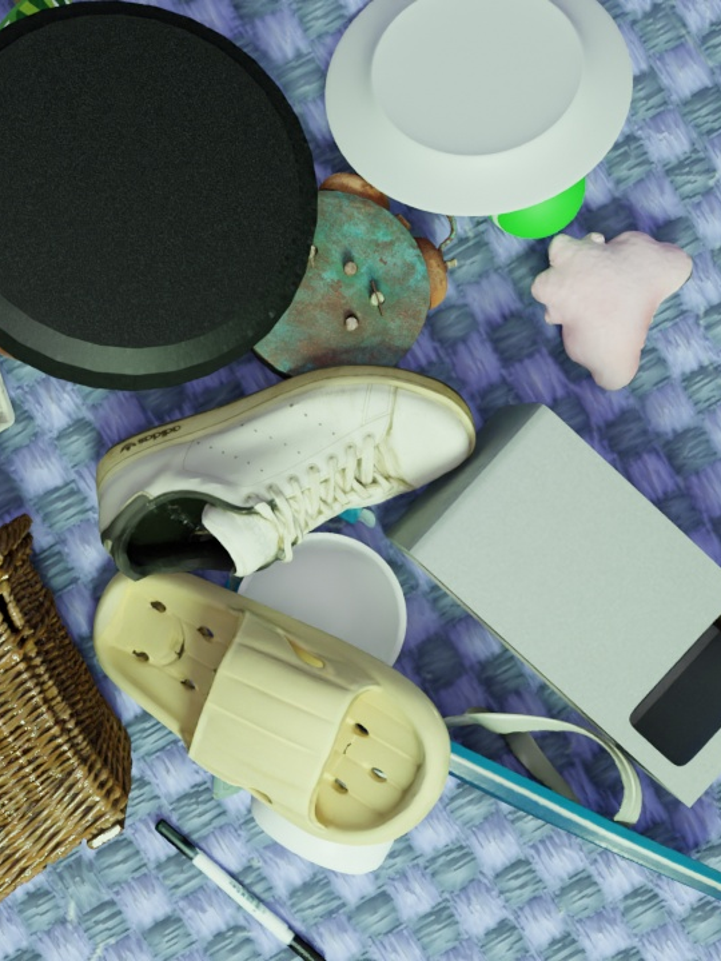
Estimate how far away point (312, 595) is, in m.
0.773
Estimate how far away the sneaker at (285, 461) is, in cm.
73.5
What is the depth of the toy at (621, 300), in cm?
78.7
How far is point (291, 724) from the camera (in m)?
0.676
